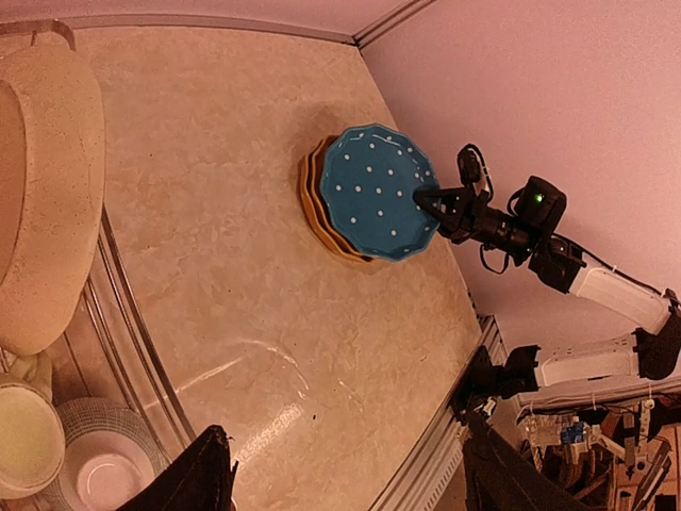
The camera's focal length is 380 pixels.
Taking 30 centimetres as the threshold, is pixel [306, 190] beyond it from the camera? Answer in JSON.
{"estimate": true}
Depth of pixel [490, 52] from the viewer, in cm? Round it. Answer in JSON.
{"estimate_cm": 65}
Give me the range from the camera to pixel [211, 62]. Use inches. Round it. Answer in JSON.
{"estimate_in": 17}
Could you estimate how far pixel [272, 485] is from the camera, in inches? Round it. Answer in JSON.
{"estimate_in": 14}
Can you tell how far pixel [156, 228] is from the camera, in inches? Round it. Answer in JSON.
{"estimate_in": 13}
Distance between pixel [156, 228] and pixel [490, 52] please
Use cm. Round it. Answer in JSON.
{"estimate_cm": 70}
